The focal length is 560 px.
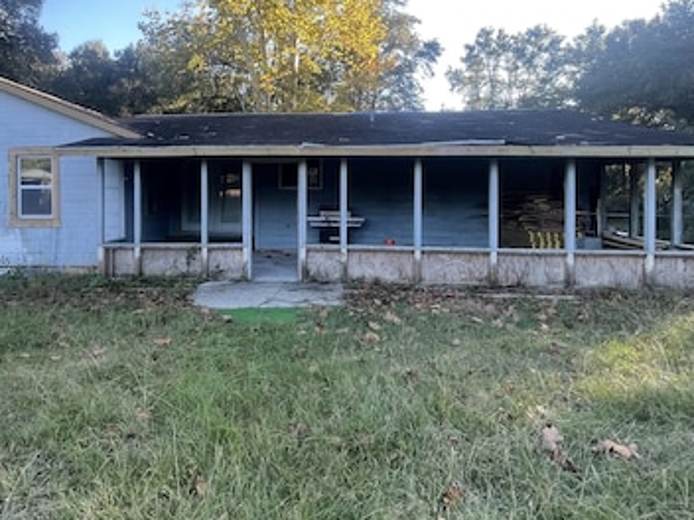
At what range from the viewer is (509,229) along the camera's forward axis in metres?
12.4

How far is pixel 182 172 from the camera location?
1271cm

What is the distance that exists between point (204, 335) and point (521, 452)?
355 centimetres

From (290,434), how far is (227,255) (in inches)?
261

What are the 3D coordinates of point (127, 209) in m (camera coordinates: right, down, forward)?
(-4.50, -1.03, 10.75)

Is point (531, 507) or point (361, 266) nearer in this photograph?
point (531, 507)

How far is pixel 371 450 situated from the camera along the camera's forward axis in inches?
134

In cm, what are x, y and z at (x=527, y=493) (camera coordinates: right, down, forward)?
(84, 112, 305)

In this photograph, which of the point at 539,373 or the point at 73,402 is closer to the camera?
the point at 73,402

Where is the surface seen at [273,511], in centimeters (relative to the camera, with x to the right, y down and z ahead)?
(-36, 114, 268)

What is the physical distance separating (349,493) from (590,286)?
7.80 meters

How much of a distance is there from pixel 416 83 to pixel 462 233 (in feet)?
79.9

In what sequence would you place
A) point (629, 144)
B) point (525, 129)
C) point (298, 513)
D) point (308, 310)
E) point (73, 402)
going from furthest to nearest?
point (525, 129), point (629, 144), point (308, 310), point (73, 402), point (298, 513)

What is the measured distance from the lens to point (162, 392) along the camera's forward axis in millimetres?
4161

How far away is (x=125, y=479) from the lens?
2894 mm

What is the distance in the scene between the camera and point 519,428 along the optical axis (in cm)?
381

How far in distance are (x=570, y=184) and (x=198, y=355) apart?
21.9 feet

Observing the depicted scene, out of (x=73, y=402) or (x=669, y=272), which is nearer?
(x=73, y=402)

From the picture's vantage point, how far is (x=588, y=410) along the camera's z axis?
4.23 m

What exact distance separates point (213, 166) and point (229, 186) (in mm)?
595

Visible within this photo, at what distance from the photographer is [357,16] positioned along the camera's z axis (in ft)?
61.1

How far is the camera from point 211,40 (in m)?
18.9

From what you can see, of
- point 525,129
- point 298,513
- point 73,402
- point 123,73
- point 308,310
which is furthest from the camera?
point 123,73
